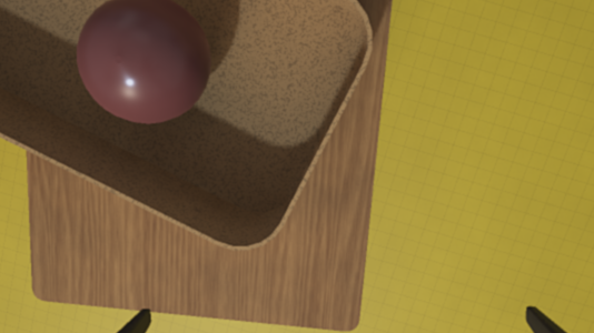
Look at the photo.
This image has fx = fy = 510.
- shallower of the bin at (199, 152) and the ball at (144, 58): the ball
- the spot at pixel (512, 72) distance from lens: 29 cm
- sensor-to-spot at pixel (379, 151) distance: 30 cm
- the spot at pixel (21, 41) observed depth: 31 cm
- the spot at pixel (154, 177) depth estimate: 30 cm
